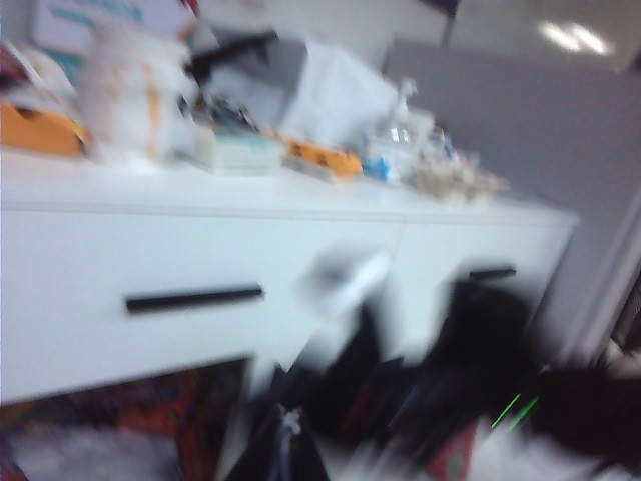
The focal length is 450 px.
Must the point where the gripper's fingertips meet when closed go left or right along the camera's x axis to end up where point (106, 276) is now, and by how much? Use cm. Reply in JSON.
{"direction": "left", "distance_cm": 19.1}

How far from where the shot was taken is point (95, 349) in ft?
1.424

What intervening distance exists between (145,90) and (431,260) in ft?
1.621

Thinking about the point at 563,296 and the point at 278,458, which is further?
the point at 563,296

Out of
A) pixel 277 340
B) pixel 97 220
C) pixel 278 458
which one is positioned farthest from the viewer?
pixel 277 340

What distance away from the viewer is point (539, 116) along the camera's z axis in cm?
114.4

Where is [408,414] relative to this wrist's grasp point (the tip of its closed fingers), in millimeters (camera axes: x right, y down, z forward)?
(58, 68, 186)

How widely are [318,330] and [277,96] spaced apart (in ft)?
1.259

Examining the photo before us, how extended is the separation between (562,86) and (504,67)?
7.75 inches

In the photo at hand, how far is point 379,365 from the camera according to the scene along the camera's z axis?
289mm

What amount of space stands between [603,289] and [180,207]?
37.32 inches

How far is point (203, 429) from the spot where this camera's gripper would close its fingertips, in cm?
87.9

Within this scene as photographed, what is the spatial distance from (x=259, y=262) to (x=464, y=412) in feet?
0.958

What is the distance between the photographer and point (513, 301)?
0.282 m

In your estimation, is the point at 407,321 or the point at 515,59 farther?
the point at 515,59

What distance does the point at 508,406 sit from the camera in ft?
0.991

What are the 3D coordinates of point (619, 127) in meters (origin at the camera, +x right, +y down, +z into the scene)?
(0.623, -0.245, 0.980)

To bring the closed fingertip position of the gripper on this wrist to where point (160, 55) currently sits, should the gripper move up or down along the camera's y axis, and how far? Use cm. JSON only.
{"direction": "up", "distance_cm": 21.0}

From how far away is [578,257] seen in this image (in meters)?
1.039

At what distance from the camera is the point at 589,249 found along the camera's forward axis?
1019mm

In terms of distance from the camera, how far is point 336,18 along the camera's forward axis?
50.13 inches

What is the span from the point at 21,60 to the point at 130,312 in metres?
0.383

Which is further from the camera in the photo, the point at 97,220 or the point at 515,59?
the point at 515,59

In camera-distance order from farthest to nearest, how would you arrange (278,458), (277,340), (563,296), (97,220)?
(563,296), (277,340), (97,220), (278,458)

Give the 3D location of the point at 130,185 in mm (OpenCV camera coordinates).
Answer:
(-178, -50, 409)

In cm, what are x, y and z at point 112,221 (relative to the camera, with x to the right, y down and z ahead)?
(-18.7, -1.7, 39.5)

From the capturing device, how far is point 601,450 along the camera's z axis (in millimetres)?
281
